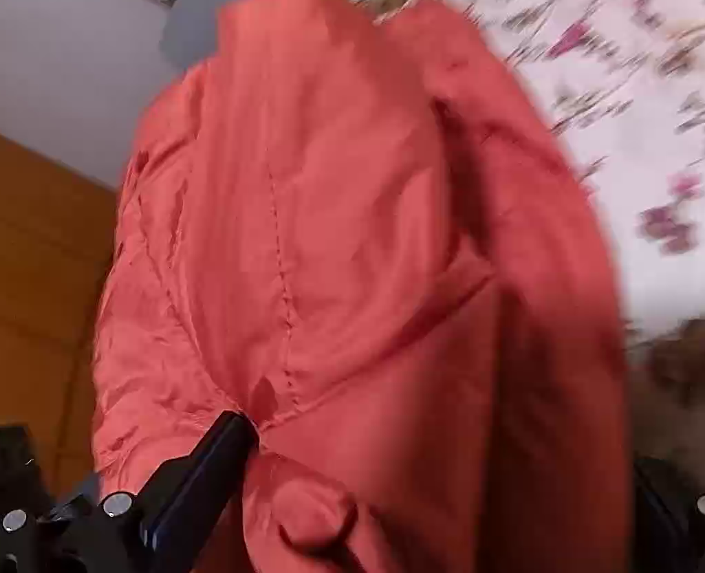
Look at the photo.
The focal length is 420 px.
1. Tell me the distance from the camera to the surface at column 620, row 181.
Roughly 12 centimetres
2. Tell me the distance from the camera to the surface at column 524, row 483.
Roughly 9 centimetres
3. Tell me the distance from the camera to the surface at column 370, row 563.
Roughly 7 centimetres
